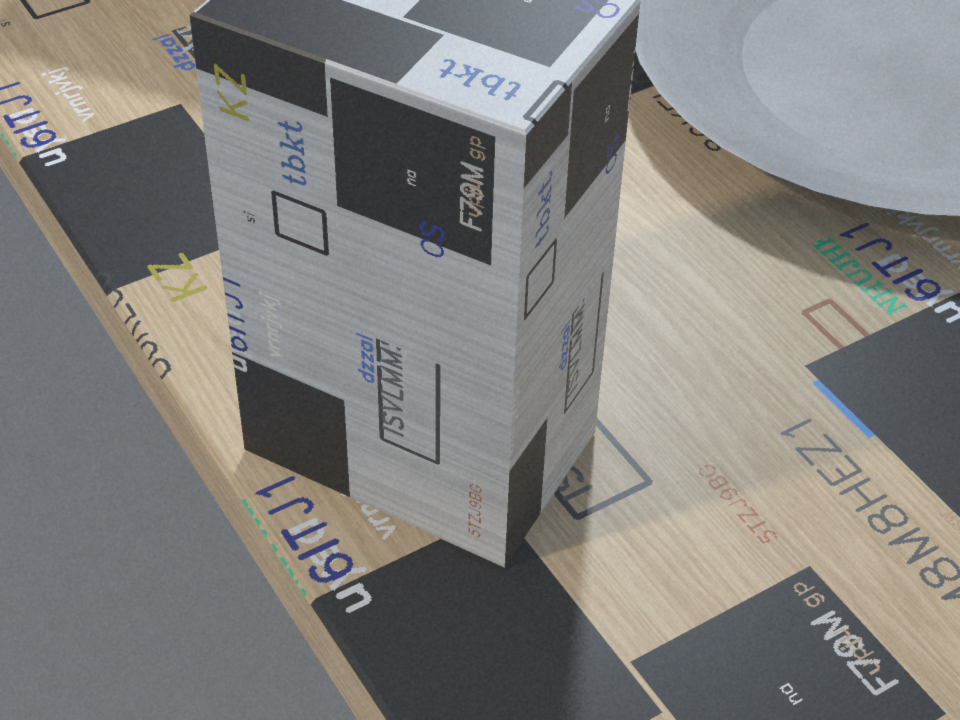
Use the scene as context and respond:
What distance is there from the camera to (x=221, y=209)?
46.2cm

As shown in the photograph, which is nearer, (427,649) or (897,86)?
(427,649)

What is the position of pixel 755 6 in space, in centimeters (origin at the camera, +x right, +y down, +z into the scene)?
(11.7, -15.1, 70.9)

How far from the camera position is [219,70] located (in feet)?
1.396

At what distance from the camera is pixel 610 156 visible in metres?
0.451

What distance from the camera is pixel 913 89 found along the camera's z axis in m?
0.673

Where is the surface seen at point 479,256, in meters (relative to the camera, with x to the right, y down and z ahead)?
(0.000, -0.026, 0.422)

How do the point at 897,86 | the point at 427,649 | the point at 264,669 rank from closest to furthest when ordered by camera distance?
the point at 427,649
the point at 897,86
the point at 264,669

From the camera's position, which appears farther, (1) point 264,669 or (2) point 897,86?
(1) point 264,669

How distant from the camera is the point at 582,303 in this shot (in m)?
0.479

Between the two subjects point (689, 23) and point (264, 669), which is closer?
point (689, 23)

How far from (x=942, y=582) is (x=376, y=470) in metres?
0.176

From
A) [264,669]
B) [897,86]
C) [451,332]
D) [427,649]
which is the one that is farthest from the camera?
[264,669]

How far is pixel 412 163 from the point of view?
41.2 centimetres

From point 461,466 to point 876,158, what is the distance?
9.78 inches

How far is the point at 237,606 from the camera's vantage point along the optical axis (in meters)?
1.396

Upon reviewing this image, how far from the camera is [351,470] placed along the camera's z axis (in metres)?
0.515

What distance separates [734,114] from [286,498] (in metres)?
0.244

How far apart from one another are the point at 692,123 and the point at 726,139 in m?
0.014

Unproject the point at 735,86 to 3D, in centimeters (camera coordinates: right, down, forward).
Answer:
(10.2, -11.0, 66.8)

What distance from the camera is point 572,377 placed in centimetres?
49.8

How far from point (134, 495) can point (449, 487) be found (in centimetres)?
102.9

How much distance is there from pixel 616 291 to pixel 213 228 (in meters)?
0.150
